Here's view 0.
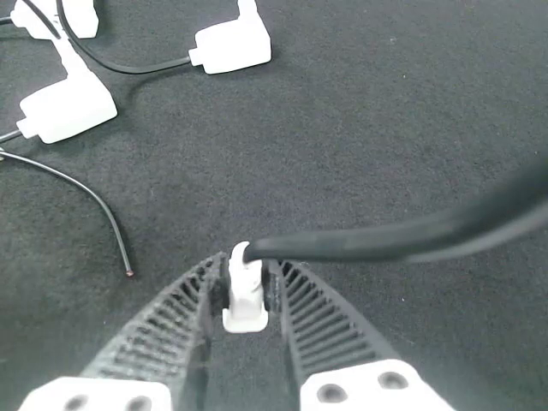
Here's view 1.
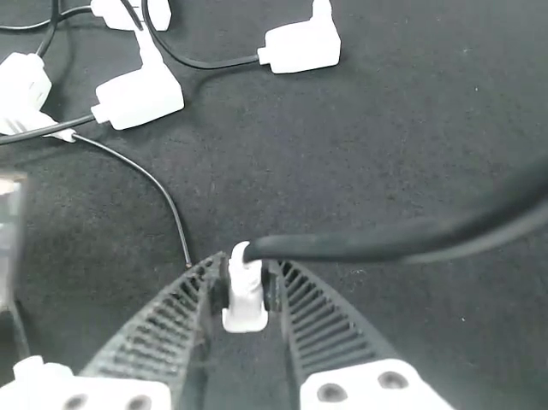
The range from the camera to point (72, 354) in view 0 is 7 in.
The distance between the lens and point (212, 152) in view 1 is 10 in.
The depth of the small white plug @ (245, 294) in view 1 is 5 in.
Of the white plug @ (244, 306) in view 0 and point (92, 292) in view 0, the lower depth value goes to the white plug @ (244, 306) in view 0.
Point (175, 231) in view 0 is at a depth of 9 in.
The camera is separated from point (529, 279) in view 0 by 8 in.
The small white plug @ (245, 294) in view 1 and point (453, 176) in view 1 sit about 6 in from each other.
